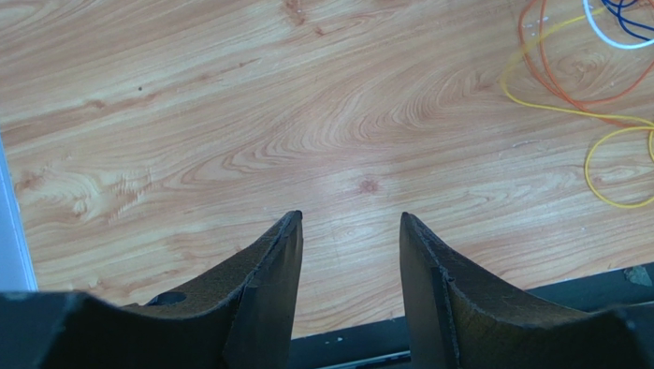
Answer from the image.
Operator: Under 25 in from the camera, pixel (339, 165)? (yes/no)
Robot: Yes
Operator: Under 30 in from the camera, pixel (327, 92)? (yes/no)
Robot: Yes
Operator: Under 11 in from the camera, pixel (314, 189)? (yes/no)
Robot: No
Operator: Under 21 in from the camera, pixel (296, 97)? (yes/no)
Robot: Yes
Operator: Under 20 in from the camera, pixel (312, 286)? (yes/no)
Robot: Yes
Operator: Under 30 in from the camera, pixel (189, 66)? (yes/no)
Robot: Yes
